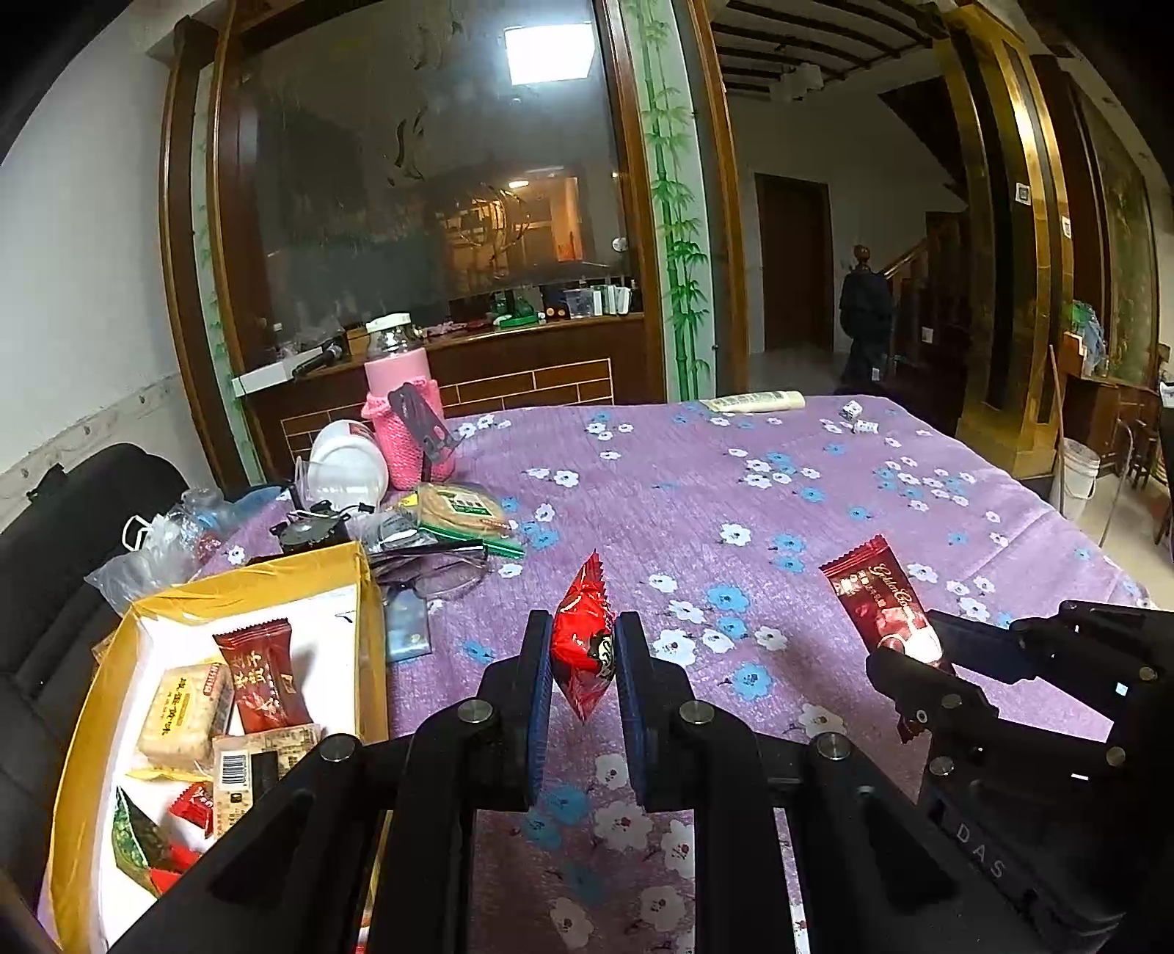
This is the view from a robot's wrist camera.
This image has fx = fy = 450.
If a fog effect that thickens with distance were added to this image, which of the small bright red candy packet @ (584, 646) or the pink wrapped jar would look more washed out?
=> the pink wrapped jar
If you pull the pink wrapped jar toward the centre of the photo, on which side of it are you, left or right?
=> right
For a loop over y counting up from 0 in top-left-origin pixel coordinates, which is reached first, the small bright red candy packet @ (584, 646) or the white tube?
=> the white tube
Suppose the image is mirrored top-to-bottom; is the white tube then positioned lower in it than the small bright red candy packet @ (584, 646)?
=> yes
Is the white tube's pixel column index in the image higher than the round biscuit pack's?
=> yes
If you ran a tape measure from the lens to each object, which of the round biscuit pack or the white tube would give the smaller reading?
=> the round biscuit pack
